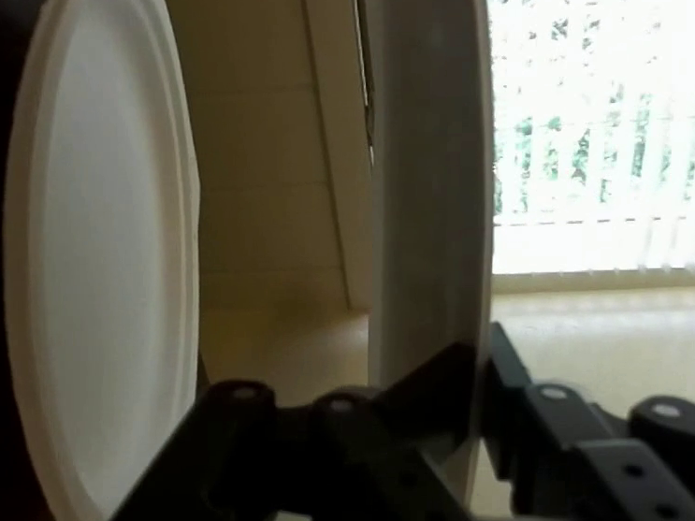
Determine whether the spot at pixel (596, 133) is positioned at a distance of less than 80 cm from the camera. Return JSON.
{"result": true}

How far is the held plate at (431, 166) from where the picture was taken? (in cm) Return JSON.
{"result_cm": 15.8}

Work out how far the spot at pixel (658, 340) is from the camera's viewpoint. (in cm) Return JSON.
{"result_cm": 53.8}

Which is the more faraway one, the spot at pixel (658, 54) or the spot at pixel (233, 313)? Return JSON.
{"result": "spot at pixel (233, 313)"}

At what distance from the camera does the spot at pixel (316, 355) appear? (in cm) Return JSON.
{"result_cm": 56.2}

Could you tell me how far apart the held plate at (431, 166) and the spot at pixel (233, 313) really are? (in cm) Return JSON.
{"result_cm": 49.1}

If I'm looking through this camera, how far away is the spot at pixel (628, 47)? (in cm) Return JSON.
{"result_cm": 52.0}

